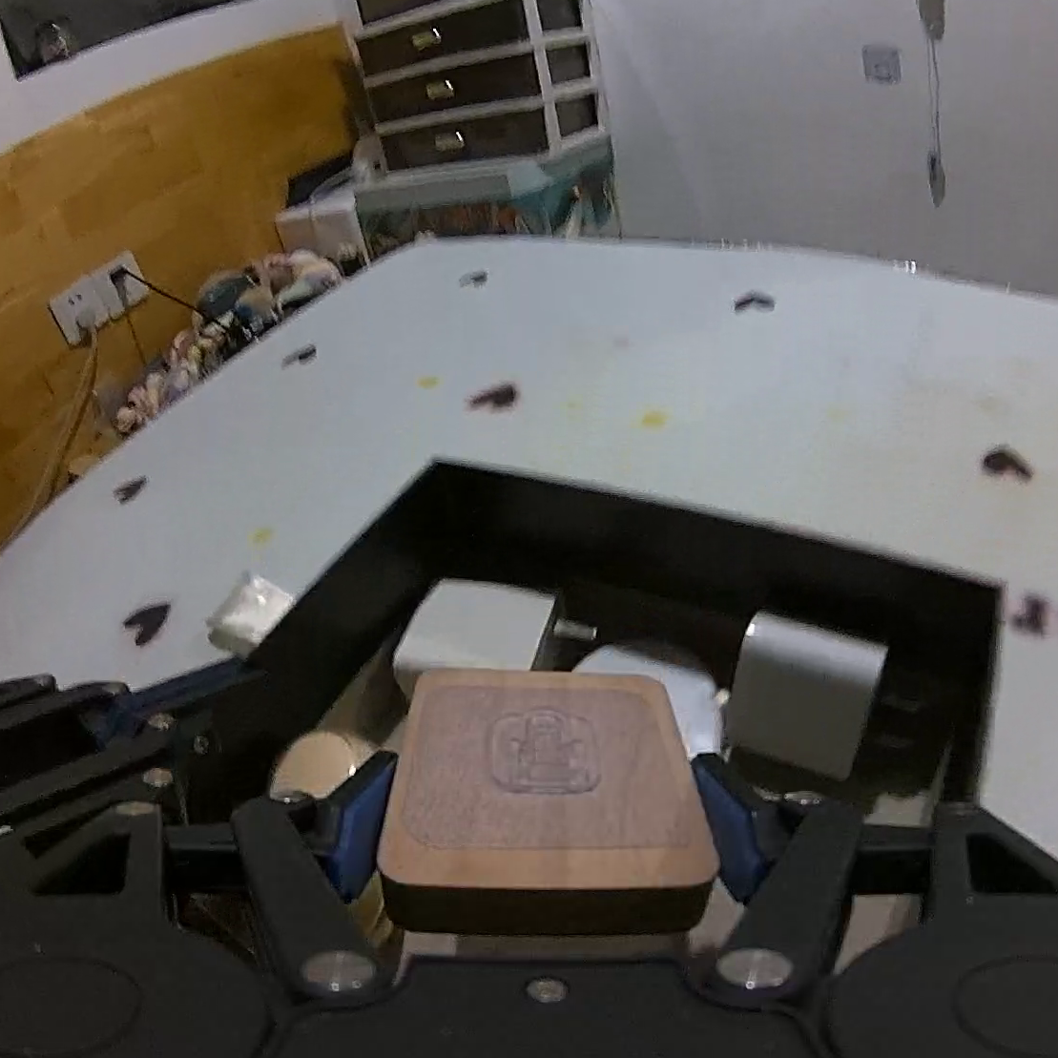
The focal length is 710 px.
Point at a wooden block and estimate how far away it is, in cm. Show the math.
Pixel: (545, 809)
Endpoints: (390, 799), (702, 809)
Size in pixels = √((702 − 390)² + (809 − 799)²) = 312 px
True size ≈ 5.1 cm
Depth = focal length × true size / size in pixels = 710 × 5.1 / 312 = 11.6 cm
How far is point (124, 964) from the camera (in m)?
0.05
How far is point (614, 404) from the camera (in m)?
0.38
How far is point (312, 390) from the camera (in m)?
0.47
